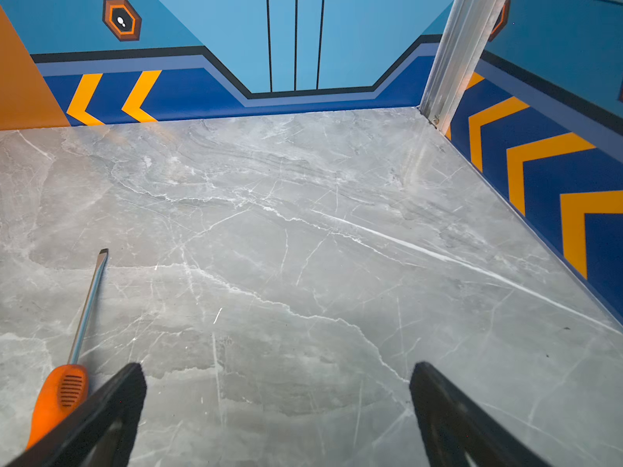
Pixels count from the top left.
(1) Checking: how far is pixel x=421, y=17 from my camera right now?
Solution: 37.0 centimetres
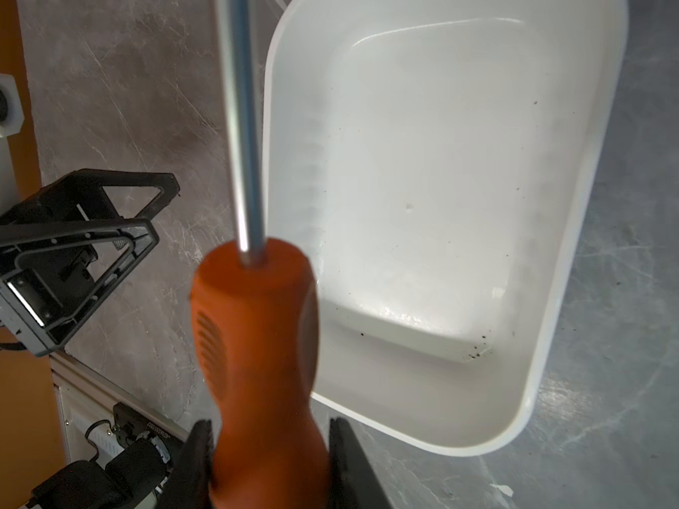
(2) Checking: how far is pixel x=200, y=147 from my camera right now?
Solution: 32.0 centimetres
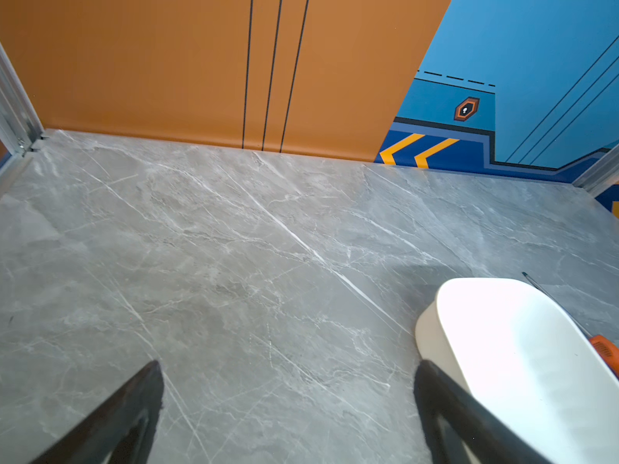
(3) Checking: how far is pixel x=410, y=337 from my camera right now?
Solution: 31.6 centimetres
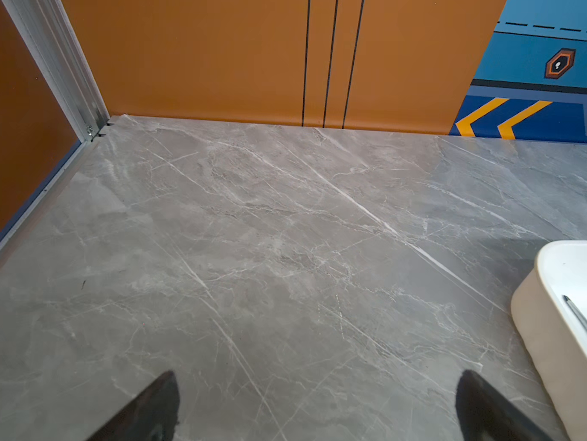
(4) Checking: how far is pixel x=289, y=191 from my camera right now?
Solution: 37.9 centimetres
